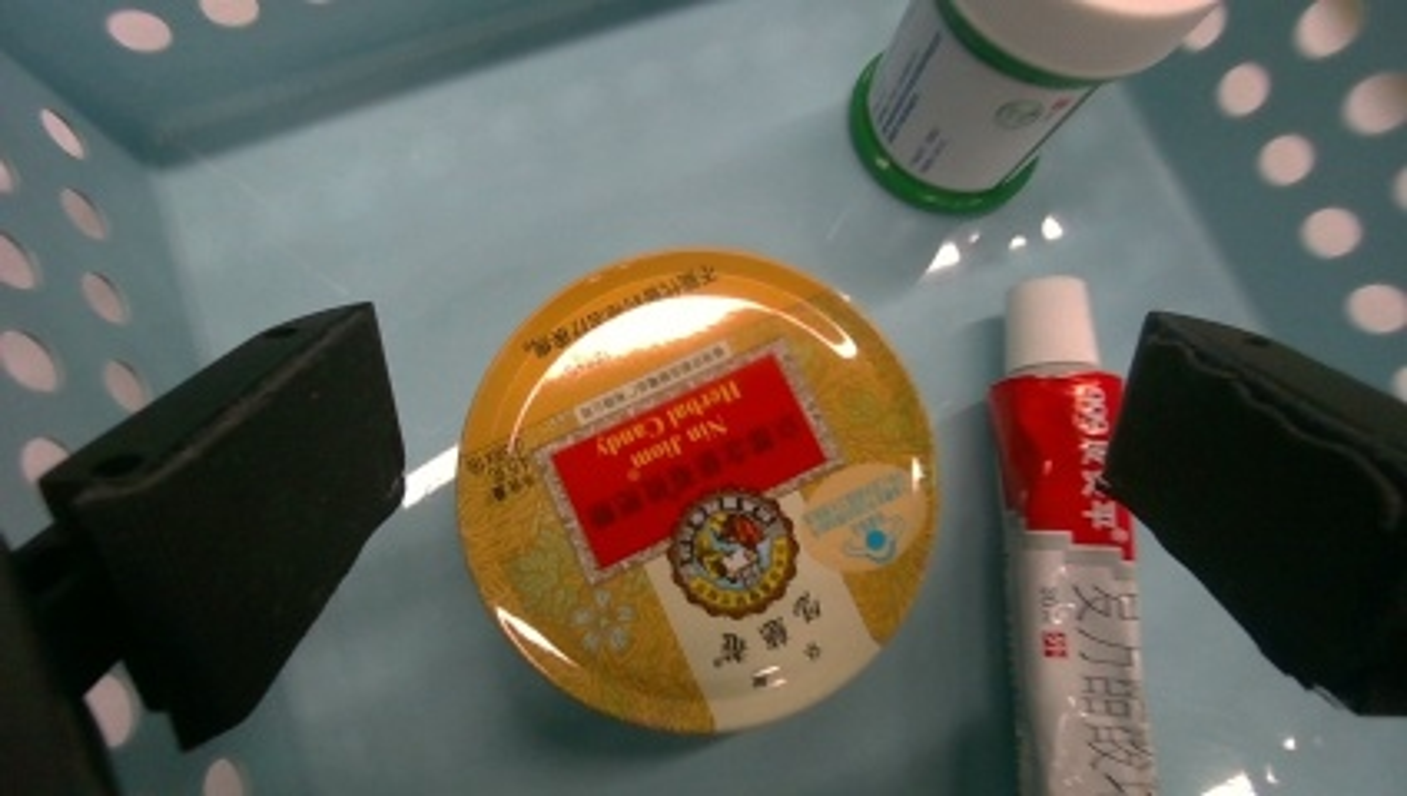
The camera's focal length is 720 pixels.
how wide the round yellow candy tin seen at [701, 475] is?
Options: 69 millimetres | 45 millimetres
69 millimetres

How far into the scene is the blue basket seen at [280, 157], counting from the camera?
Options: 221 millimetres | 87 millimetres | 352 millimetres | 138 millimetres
138 millimetres

